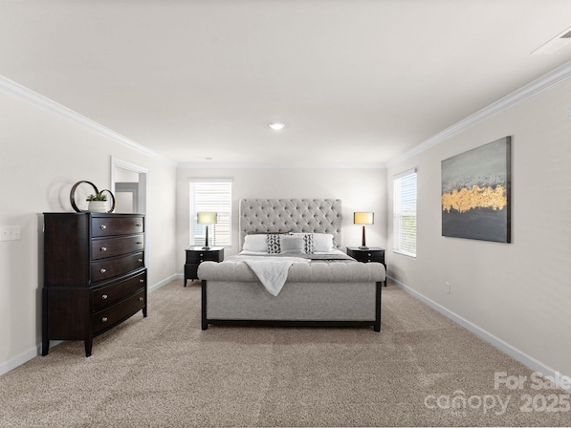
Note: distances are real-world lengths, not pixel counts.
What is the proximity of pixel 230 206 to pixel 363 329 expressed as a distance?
3870 millimetres

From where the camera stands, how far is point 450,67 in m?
2.40

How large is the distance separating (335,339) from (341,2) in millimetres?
2967

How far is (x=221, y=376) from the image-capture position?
2.62 metres

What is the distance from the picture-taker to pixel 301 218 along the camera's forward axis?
642 centimetres

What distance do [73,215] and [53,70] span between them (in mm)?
1256

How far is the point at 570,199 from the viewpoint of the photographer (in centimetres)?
242

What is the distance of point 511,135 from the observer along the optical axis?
306 centimetres

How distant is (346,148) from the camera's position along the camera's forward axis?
5.19 metres

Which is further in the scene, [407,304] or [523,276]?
[407,304]

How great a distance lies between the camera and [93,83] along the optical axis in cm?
271

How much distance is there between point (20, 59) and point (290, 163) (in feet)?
15.3

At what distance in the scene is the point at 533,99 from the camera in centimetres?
279

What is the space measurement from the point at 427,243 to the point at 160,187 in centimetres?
459

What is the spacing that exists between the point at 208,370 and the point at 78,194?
2443 mm

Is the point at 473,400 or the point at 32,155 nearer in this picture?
the point at 473,400

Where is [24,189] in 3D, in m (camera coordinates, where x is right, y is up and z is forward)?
(-2.34, 0.22, 2.93)

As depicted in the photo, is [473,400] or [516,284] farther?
[516,284]

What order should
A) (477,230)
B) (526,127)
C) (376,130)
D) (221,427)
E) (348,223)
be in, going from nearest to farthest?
(221,427)
(526,127)
(477,230)
(376,130)
(348,223)

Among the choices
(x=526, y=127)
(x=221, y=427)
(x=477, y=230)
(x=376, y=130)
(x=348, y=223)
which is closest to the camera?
(x=221, y=427)

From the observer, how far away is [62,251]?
3039 millimetres

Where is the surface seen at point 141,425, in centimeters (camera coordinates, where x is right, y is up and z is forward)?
(-89, -131, 202)

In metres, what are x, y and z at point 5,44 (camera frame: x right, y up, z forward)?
(-1.80, 1.09, 2.10)
